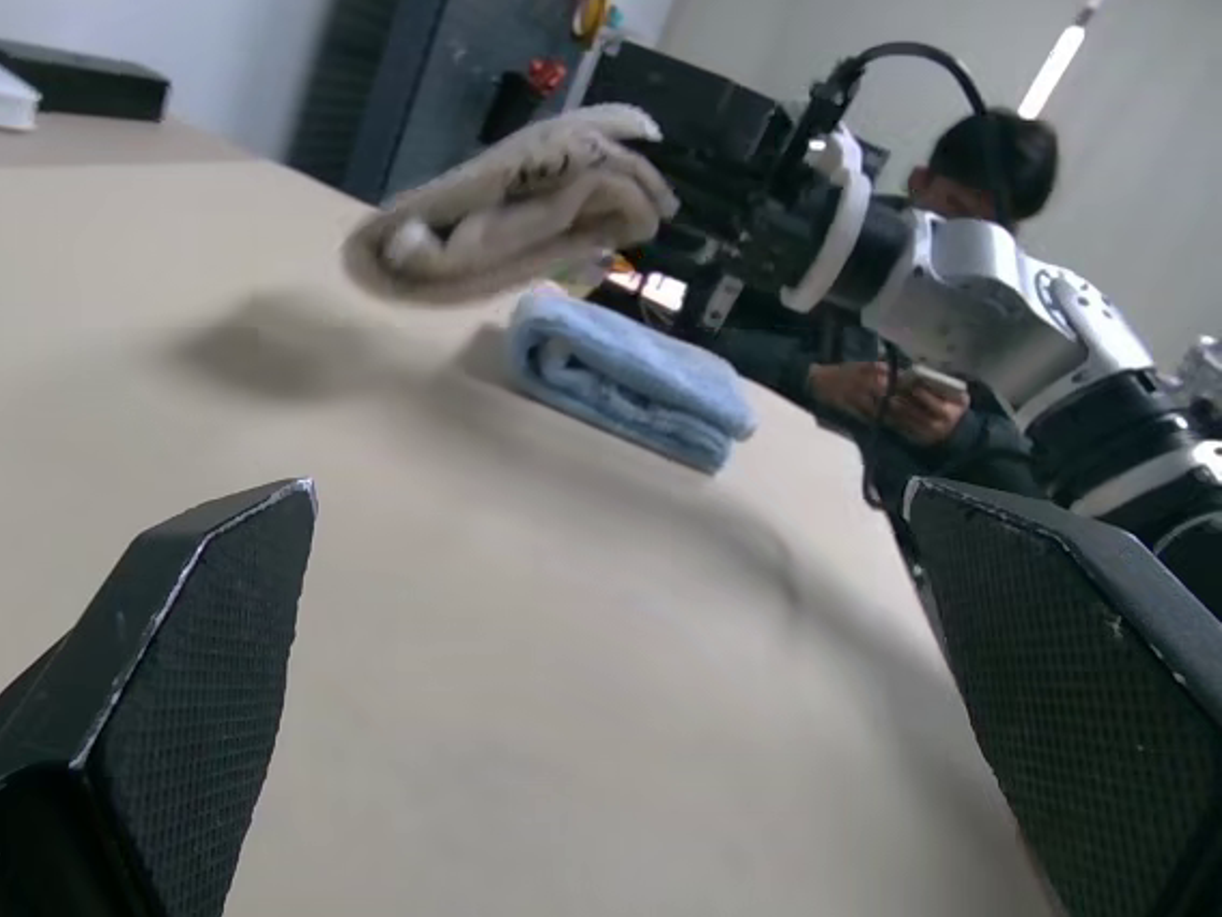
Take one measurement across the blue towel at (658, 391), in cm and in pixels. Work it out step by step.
Real span ≈ 15.7 cm
Edges: (510, 328), (751, 431)
Apparent span = √((751 − 510)² + (431 − 328)²) = 262 px
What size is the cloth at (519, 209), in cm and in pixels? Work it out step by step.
Real span ≈ 13.5 cm
Edges: (350, 273), (648, 161)
Apparent span = √((648 − 350)² + (273 − 161)²) = 318 px
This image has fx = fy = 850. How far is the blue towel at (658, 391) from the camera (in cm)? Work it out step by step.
Distance = focal length × real span ÷ apparent span = 850 × 15.7 ÷ 262 = 50.9 cm
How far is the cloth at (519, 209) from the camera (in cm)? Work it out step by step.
Distance = focal length × real span ÷ apparent span = 850 × 13.5 ÷ 318 = 36.1 cm
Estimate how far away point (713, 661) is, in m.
0.316
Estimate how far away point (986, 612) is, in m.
0.084
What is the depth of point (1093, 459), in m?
0.359
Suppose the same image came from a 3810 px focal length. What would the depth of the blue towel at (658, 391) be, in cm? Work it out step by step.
Distance = focal length × real span ÷ apparent span = 3810 × 15.7 ÷ 262 = 228.3 cm
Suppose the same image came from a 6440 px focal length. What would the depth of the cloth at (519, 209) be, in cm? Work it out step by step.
Distance = focal length × real span ÷ apparent span = 6440 × 13.5 ÷ 318 = 273.4 cm
